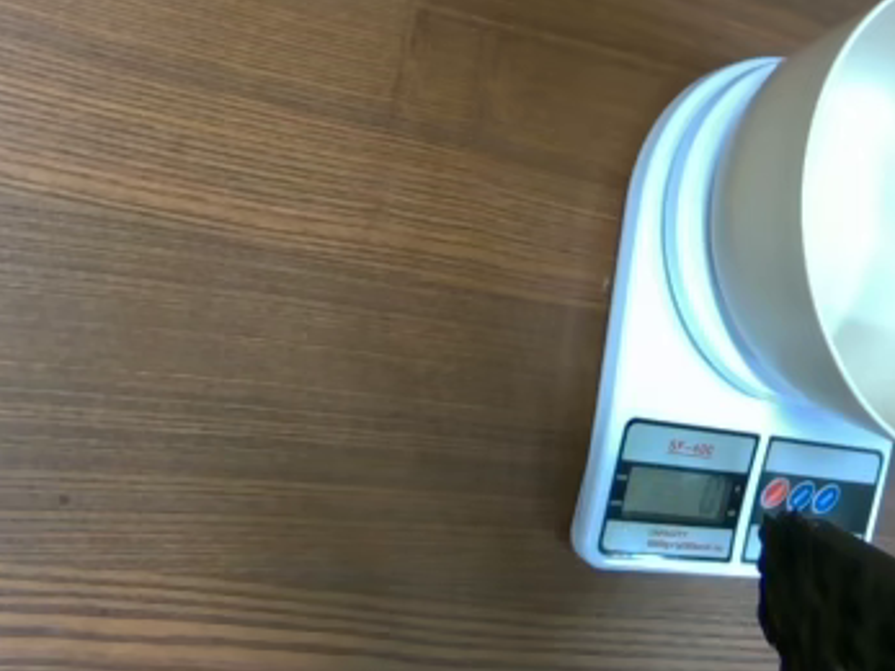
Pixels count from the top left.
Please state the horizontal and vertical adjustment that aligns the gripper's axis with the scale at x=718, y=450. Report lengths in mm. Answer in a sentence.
The sideways and vertical offset from the gripper's axis to the scale at x=718, y=450 is 133 millimetres right and 147 millimetres down.
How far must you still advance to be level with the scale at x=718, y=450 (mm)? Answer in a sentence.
The forward offset of the scale at x=718, y=450 from the gripper's fingertips along the tool axis is 198 millimetres.
